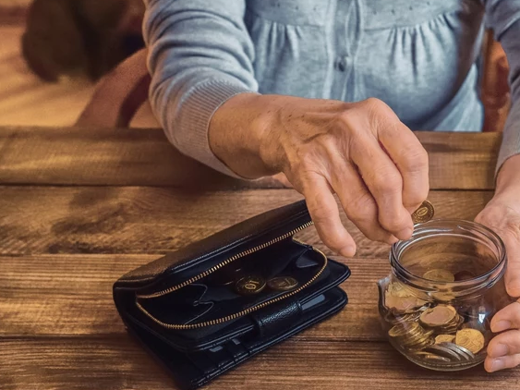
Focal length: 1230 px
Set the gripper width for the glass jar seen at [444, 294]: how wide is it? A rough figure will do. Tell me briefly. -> Somewhere near 4 inches.
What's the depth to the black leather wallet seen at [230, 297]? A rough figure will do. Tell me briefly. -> 35 inches or so.
